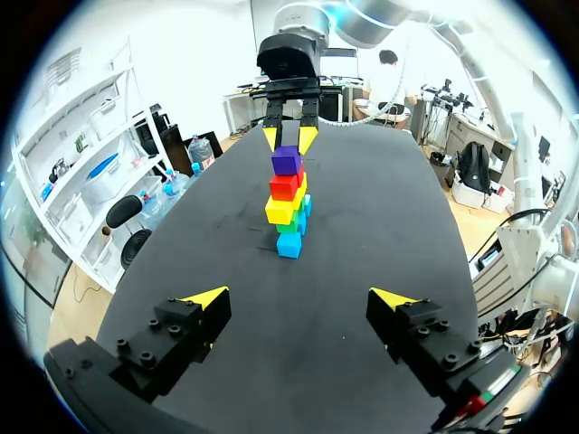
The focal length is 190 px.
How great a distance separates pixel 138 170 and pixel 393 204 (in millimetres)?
1678

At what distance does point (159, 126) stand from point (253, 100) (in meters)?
2.063

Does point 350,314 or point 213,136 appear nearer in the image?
point 350,314

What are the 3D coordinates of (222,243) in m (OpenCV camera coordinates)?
(-0.140, 0.041, 0.330)

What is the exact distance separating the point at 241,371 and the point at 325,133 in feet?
2.347

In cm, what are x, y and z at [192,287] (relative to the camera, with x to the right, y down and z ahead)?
(-17.7, 11.0, 27.0)

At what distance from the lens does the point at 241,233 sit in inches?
13.54

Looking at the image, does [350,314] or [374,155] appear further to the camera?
[374,155]

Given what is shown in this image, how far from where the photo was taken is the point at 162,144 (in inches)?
52.38

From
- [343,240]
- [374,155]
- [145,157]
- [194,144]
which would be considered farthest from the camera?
[194,144]

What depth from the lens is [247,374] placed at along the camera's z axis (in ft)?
0.583

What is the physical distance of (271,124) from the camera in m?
0.235

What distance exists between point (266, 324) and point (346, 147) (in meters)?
0.527

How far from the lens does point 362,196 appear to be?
38.8cm

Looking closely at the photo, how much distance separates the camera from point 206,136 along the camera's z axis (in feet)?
6.164

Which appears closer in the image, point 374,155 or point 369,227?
point 369,227

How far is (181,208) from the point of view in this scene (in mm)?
413

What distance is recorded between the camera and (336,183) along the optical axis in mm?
425

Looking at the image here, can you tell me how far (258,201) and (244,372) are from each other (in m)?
0.326

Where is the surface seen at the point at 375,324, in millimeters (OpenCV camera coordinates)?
(43, 57, 87)

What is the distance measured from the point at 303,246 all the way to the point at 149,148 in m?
1.848

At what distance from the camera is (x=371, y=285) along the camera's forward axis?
25.4 centimetres

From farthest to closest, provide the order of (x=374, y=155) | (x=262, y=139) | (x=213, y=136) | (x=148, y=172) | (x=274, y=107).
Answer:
1. (x=213, y=136)
2. (x=148, y=172)
3. (x=262, y=139)
4. (x=374, y=155)
5. (x=274, y=107)
